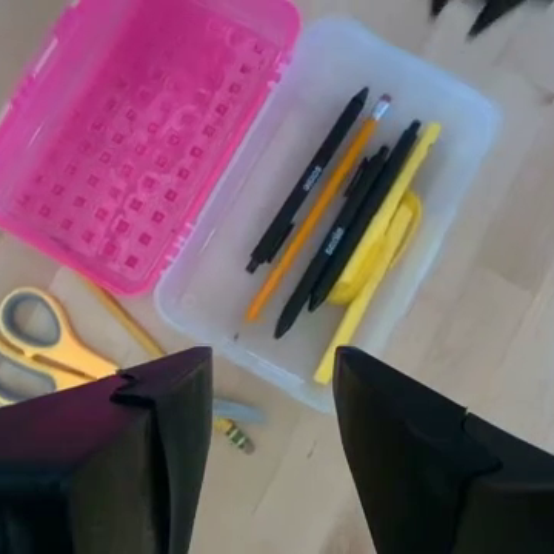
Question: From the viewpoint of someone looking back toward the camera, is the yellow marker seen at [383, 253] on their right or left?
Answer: left

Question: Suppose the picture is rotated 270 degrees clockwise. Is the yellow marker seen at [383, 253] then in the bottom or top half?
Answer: top

